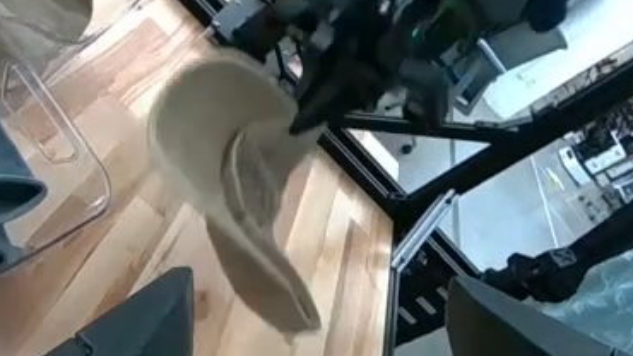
I'd like to know which is nearer the camera: the spot at (493, 137) or the spot at (14, 158).

The spot at (14, 158).

Please tell me the depth of the spot at (353, 255) as seen from the camera. Answer in centimetres.

Around 77.8 centimeters.

Taking 200 centimeters as the threshold, is the spot at (385, 314) beyond it from the camera?

No.

What's the camera depth reading for the spot at (72, 233)? Answer in centimetres.

Around 44.8 centimeters.

depth from camera for the spot at (307, 175)
Answer in centimetres.

Around 79.9 centimeters.

What's the camera's distance to the spot at (279, 183)? Answer in centimetres.

Around 52.0 centimeters.

Tell me the distance between the spot at (307, 175) and the spot at (279, 183). Answer in centimetres.

Around 28.0 centimeters.

